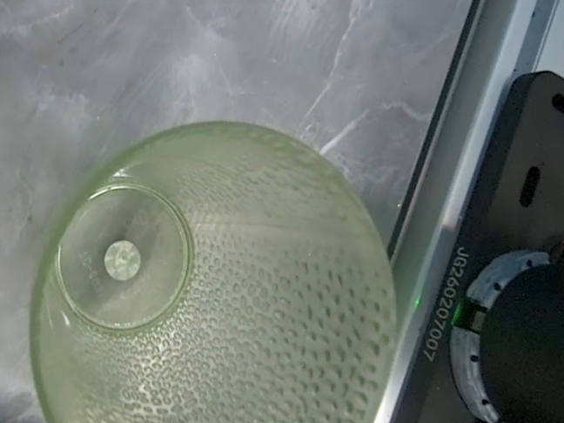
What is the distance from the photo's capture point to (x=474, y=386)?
26.0 centimetres

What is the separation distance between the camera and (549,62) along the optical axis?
292mm

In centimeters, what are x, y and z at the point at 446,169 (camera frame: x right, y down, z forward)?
(6.2, -1.7, 26.7)

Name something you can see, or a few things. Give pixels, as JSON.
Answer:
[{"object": "pale green textured glass", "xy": [213, 321]}]

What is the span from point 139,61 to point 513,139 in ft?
0.508

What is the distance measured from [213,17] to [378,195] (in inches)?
3.68

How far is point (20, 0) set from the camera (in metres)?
0.184

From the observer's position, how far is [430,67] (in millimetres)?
263

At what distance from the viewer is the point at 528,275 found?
10.10 inches

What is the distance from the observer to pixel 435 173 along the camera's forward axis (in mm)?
267

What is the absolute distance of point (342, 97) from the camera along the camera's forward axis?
245 millimetres

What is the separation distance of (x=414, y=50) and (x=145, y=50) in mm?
112

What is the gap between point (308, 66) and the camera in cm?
23.7

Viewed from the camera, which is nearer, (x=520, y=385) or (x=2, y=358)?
(x=2, y=358)

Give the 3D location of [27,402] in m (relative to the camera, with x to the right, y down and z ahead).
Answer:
(-0.089, 0.063, 0.194)

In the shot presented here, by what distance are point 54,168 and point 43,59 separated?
0.036 m
